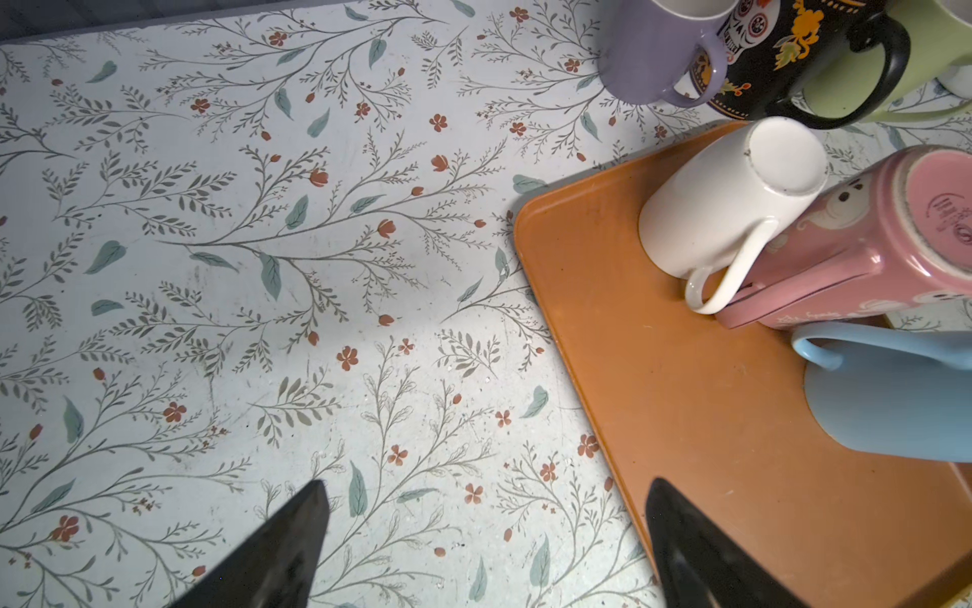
How far is the pink mug at (876, 250) displaced sideways from the gripper fingers?
Options: 223 mm to the left | 223 mm to the right
=> 223 mm to the right
Estimate the sideways and vertical offset of the handle at (761, 233) from the gripper's line of sight.
Options: 176 mm to the right, 29 mm up | 176 mm to the left, 29 mm up | 176 mm to the left, 29 mm down | 176 mm to the right, 29 mm down
=> 176 mm to the right, 29 mm up
In the camera's picture, would you move the gripper up or down to point at the white mug at (751, 182)?
Options: down | up
=> up
gripper cam: up or down to line up with the orange tray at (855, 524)?
Options: down | up
=> down
